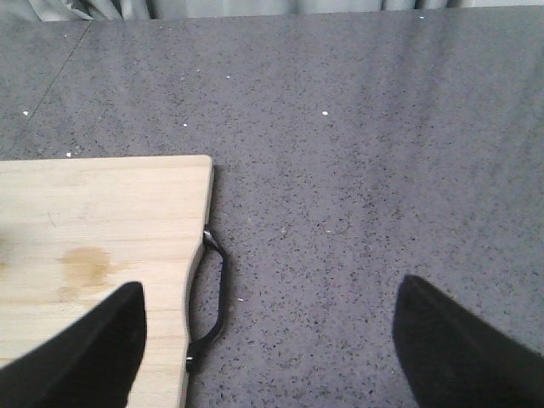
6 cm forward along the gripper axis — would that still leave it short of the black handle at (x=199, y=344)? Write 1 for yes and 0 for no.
1
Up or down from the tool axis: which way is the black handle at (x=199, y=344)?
Down.
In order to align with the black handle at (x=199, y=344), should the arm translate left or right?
Left.
